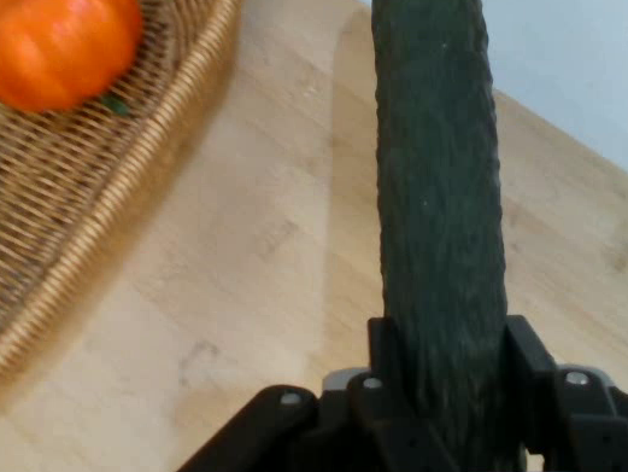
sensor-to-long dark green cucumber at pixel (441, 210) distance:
167 mm
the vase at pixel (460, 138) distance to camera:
no vase visible
